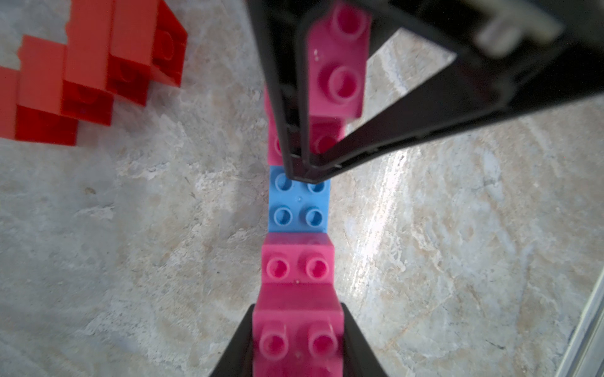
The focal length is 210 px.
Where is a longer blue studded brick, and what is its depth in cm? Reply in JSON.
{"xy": [299, 202], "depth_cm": 10.6}
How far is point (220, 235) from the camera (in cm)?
14.7
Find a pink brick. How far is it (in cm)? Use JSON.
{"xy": [299, 314], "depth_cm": 7.3}
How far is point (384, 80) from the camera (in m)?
0.142
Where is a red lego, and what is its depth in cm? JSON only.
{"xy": [149, 35], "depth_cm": 10.1}
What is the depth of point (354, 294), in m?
0.159
